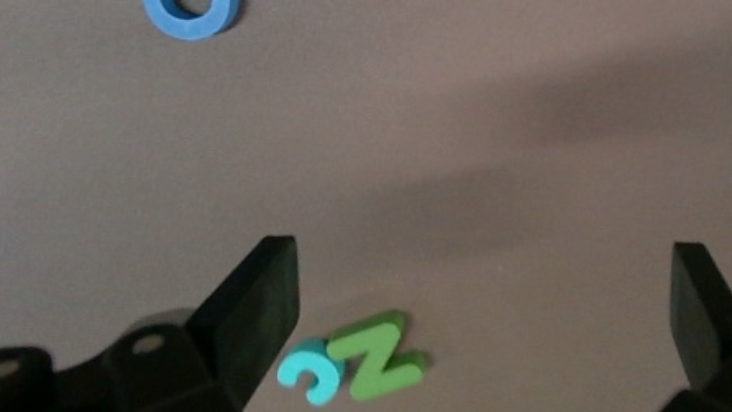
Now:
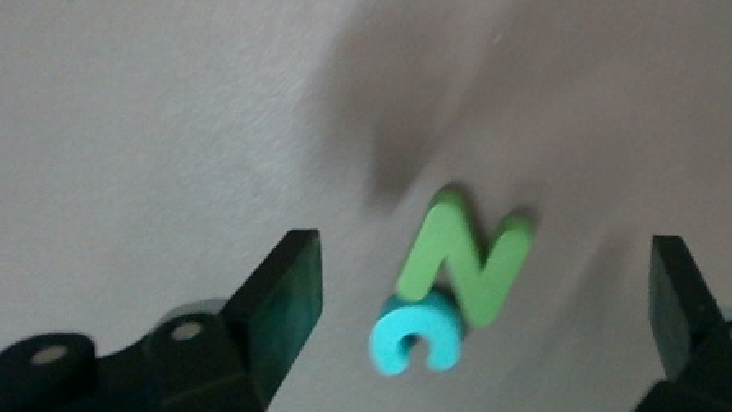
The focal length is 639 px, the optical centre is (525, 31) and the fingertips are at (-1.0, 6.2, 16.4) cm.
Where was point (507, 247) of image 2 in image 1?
[406, 371]
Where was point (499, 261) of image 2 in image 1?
[395, 375]
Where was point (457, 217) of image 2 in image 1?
[397, 336]
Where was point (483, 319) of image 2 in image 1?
[357, 395]
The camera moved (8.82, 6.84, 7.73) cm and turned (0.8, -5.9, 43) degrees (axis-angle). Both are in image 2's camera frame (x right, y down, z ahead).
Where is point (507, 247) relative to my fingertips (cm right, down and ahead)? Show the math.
Same point in image 1: (406, 371)
Lens distortion: small
Without the rotation = (406, 371) rotated by (-0.8, 5.9, -43) degrees = (736, 350)
Disparity in x = 736 - 507 = 229 px
Pixels from centre = 736 - 525 = 211 px
Depth = (focal length * move right - pixels from centre * move ahead) / disparity = (639 * 8.82 - 211 * 7.73) / 229 = (5635.98 - 1631.03) / 229 = 4004.95 / 229 = 17.5 cm
Right of the camera = (x - centre x) * depth / focal length = (507 - 525) * 17.5 / 639 = -0.5 cm
Down from the camera = (y - centre y) * depth / focal length = (247 - 31) * 17.5 / 639 = 5.9 cm
Offset = (right, down, depth) - fingertips = (-0.5, 5.9, 17.5) - (-1.0, 6.2, 16.4) = (0.5, -0.3, 1.1) cm
Would closing now pinch that exact spot? maybe
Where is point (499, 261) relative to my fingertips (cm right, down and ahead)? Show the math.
Same point in image 1: (395, 375)
Lens distortion: small
Without the rotation = (395, 375) rotated by (-0.8, 5.9, -43) degrees = (730, 360)
Disparity in x = 730 - 499 = 231 px
Pixels from centre = 730 - 525 = 205 px
Depth = (focal length * move right - pixels from centre * move ahead) / disparity = (639 * 8.82 - 205 * 7.73) / 231 = (5635.98 - 1584.65) / 231 = 4051.33 / 231 = 17.5 cm
Right of the camera = (x - centre x) * depth / focal length = (499 - 525) * 17.5 / 639 = -0.7 cm
Down from the camera = (y - centre y) * depth / focal length = (261 - 31) * 17.5 / 639 = 6.3 cm
Offset = (right, down, depth) - fingertips = (-0.7, 6.3, 17.5) - (-1.0, 6.2, 16.4) = (0.3, 0.1, 1.1) cm
Would closing now pinch that exact spot? maybe
